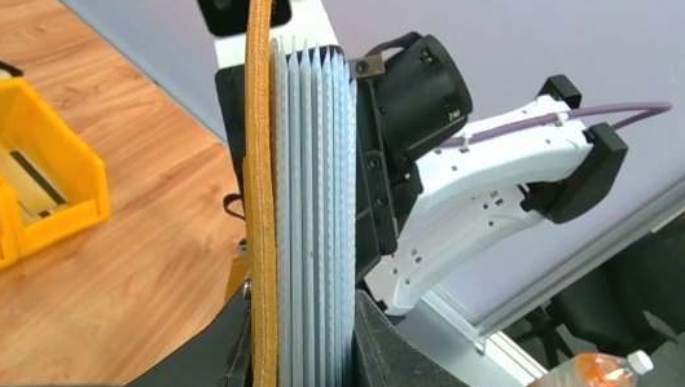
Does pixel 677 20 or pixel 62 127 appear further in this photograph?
pixel 677 20

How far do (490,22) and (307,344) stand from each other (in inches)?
30.00

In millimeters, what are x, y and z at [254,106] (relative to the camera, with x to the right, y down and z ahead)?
(-15, -15, 96)

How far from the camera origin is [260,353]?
0.093 m

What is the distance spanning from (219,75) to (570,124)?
334mm

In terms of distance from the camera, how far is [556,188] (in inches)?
20.80

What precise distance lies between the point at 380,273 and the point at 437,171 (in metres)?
0.216

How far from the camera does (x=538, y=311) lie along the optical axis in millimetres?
2628

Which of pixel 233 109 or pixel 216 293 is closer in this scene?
pixel 233 109

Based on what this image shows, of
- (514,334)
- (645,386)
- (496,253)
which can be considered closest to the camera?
(496,253)

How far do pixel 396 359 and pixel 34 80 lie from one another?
0.783 metres

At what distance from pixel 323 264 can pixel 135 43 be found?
3.203ft

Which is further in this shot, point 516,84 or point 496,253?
point 496,253

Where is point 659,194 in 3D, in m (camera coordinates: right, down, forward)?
(0.446, 0.003, 0.804)

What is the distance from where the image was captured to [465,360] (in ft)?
2.997

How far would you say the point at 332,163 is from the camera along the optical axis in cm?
9.9

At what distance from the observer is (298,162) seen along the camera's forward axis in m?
0.096

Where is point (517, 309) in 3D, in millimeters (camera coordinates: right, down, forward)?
(292, 196, 941)

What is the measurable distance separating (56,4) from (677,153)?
0.937 metres

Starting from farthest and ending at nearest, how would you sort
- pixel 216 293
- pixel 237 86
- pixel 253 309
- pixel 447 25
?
pixel 447 25
pixel 216 293
pixel 237 86
pixel 253 309

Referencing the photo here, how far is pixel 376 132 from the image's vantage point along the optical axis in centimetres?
27.9

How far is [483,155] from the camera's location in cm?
44.7

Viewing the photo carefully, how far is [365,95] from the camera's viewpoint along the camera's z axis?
0.280m
